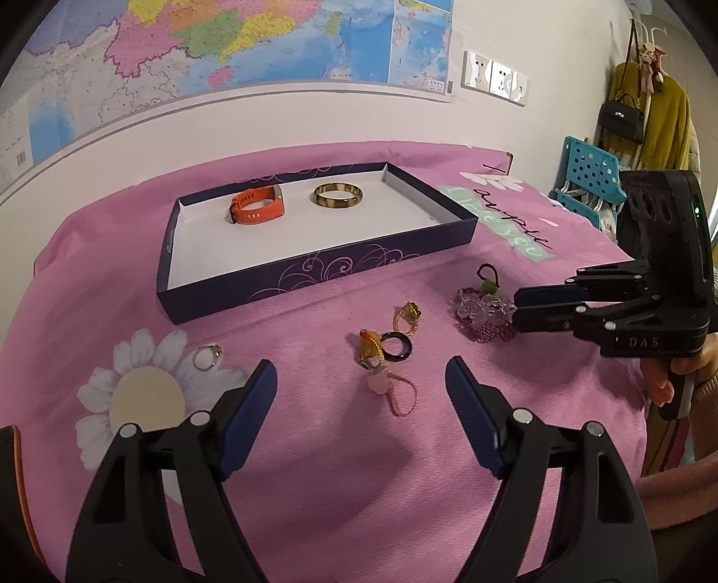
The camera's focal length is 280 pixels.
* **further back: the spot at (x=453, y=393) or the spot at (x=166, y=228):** The spot at (x=166, y=228)
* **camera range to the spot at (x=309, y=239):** 0.262 m
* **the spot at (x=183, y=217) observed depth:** 0.278 m
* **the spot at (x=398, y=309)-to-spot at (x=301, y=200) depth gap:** 0.123 m
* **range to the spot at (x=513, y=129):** 0.558 m
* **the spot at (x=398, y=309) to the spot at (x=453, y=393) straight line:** 0.100 m
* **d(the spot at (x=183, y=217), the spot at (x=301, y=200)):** 0.152 m
